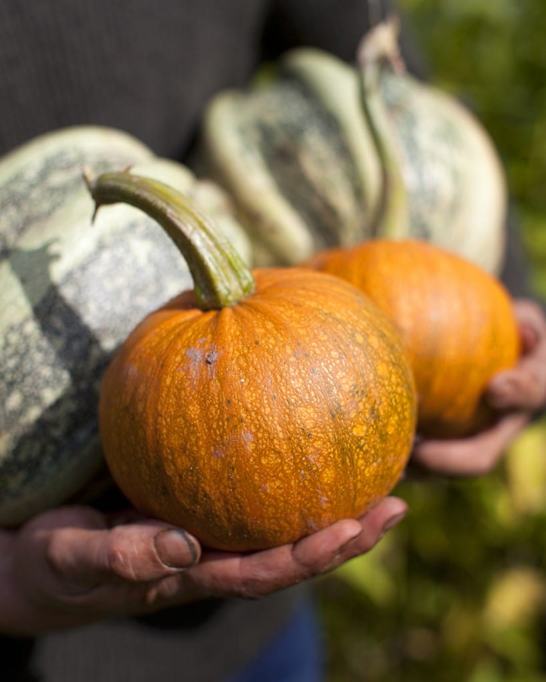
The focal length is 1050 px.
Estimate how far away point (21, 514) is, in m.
0.510
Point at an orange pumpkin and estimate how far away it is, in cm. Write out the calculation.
Location: (254, 394)
Opposite edges: (90, 184), (349, 514)
Size in pixels = sqrt((349 - 90)**2 + (514 - 184)**2) = 420 px
Real size ~ 17.1 cm
Depth = focal length * real size / size in pixels = 1050 * 17.1 / 420 = 42.8 cm
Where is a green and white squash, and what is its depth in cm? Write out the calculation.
Location: (354, 157)
Opposite edges: (203, 126), (506, 190)
Size in pixels = sqrt((506 - 203)**2 + (190 - 126)**2) = 310 px
Real size ~ 18.9 cm
Depth = focal length * real size / size in pixels = 1050 * 18.9 / 310 = 64.0 cm
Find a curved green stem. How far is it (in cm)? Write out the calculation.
Location: (380, 126)
Opposite edges: (376, 26), (393, 234)
Size in pixels = sqrt((393 - 376)**2 + (234 - 26)**2) = 209 px
Real size ~ 11.3 cm
Depth = focal length * real size / size in pixels = 1050 * 11.3 / 209 = 56.8 cm
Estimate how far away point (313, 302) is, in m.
0.443
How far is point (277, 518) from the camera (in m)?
0.426
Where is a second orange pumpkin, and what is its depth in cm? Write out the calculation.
Location: (437, 323)
Opposite edges: (379, 239), (490, 415)
Size in pixels = sqrt((490 - 379)**2 + (415 - 239)**2) = 208 px
Real size ~ 10.3 cm
Depth = focal length * real size / size in pixels = 1050 * 10.3 / 208 = 52.0 cm
